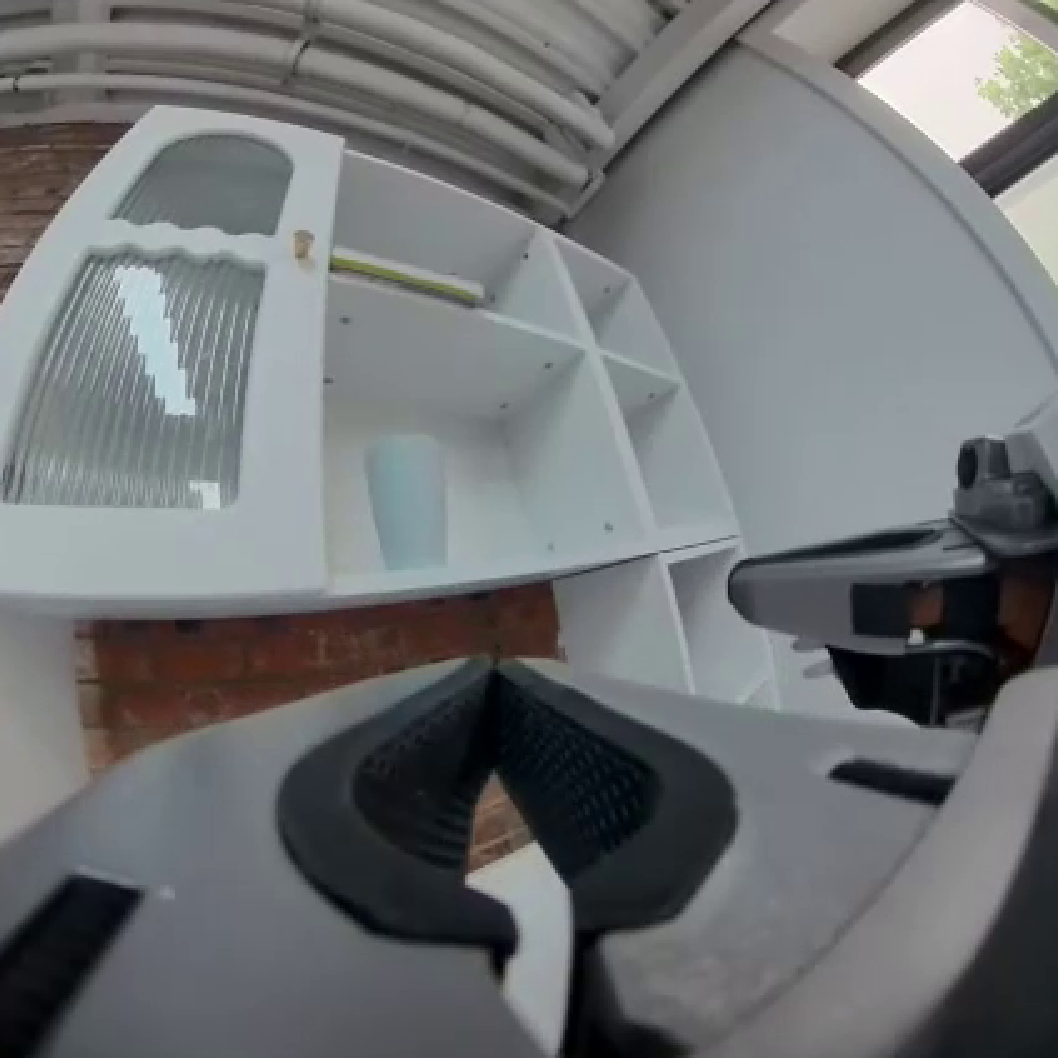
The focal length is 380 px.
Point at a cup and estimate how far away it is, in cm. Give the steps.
Pixel: (406, 503)
Opposite edges: (370, 504), (445, 498)
Span in the image = √((445 − 370)² + (504 − 498)²) = 75 px
Real span ≈ 6.8 cm
Distance from the camera = focal length × real span / span in the image = 380 × 6.8 / 75 = 34.5 cm
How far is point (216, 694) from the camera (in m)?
0.391
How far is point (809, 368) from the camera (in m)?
0.753
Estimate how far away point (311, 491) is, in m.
0.255
